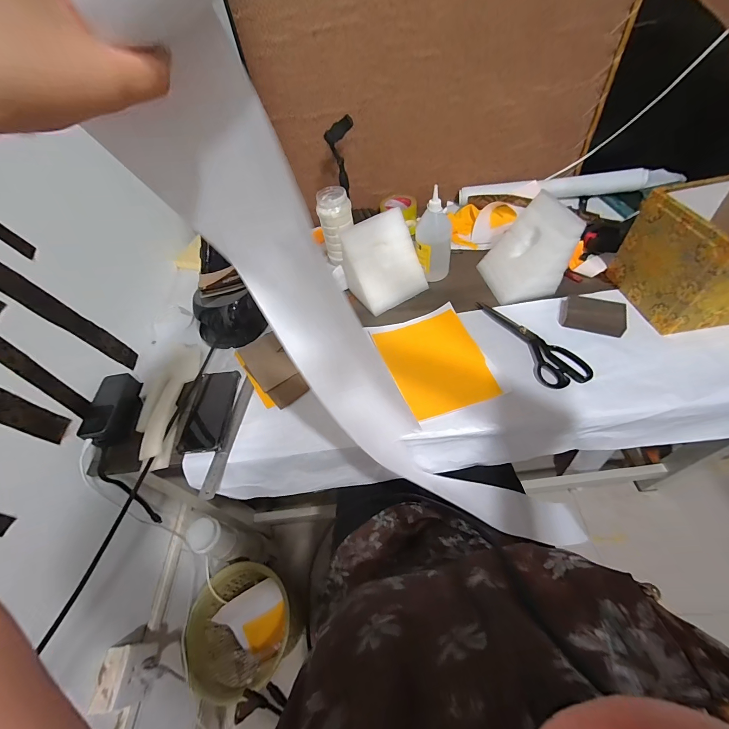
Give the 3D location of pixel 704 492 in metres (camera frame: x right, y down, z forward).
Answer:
(1.091, 0.412, 1.036)

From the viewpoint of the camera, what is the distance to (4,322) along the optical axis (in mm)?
486

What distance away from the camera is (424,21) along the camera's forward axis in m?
0.679

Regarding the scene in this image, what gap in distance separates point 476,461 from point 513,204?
2.231 feet

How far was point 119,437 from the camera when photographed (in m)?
0.592

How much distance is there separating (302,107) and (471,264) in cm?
56.2

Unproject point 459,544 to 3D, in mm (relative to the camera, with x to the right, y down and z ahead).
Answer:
(141, 268, 480)

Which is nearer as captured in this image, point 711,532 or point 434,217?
point 434,217

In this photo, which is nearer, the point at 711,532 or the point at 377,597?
the point at 377,597

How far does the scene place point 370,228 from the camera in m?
0.668

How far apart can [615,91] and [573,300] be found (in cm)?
57.2

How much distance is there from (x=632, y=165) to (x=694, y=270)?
1.746 ft

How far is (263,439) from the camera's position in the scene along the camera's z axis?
57.1 centimetres

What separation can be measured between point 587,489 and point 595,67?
116.0 centimetres

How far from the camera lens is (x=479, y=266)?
75.9cm

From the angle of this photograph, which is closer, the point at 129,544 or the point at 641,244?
the point at 641,244

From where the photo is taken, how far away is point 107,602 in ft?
2.030

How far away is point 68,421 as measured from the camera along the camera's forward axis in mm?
567

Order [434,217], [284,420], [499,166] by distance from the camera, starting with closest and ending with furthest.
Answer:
[284,420]
[434,217]
[499,166]

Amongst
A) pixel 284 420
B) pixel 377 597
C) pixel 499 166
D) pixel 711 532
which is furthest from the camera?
pixel 711 532

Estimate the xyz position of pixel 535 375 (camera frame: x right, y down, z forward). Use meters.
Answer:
(0.303, 0.019, 0.573)

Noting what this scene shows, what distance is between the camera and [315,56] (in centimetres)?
71.7

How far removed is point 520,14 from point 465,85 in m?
0.142
